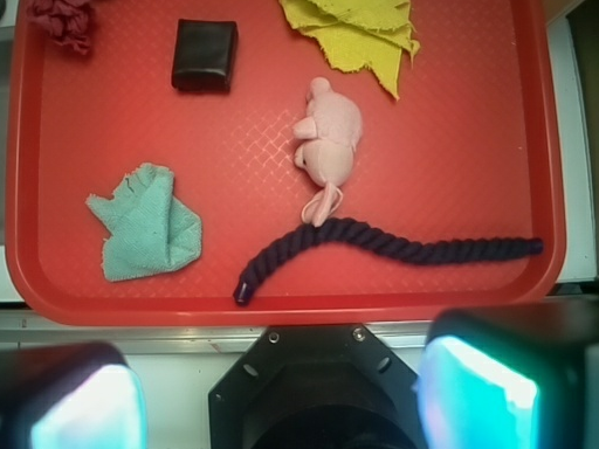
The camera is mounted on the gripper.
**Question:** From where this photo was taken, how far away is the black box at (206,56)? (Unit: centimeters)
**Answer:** 25.9 cm

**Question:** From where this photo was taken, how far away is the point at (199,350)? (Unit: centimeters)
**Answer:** 27.0 cm

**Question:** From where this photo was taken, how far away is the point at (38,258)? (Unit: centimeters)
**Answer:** 26.6 cm

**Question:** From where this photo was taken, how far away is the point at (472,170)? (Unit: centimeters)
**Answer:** 29.0 cm

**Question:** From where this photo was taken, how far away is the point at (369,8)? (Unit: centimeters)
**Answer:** 27.8 cm

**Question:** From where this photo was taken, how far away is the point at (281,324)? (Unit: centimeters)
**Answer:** 26.3 cm

